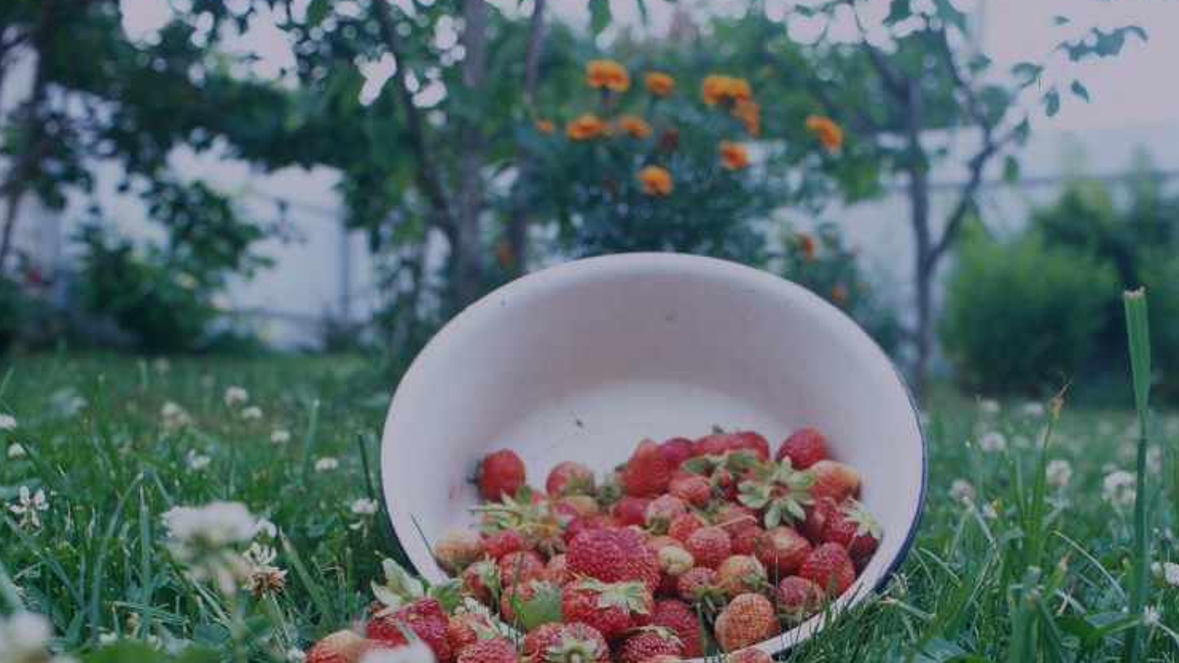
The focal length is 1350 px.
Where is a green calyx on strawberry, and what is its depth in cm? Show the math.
Location: (778, 493)
Edge pixels: (740, 485), (814, 499)
Span in pixels = √((814 − 740)² + (499 − 485)²) = 75 px
Actual span ≈ 3.6 cm
Distance = focal length × actual span ÷ span in pixels = 1350 × 3.6 ÷ 75 = 64.8 cm
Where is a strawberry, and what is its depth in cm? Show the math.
Location: (614, 557)
Edge pixels: (569, 549), (658, 566)
Span in pixels = √((658 − 569)² + (566 − 549)²) = 91 px
Actual span ≈ 3.9 cm
Distance = focal length × actual span ÷ span in pixels = 1350 × 3.9 ÷ 91 = 57.9 cm
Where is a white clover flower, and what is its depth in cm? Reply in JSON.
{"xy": [19, 657], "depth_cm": 36.2}
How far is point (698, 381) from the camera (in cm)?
77.2
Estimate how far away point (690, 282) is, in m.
0.733
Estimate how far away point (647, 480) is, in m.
0.696
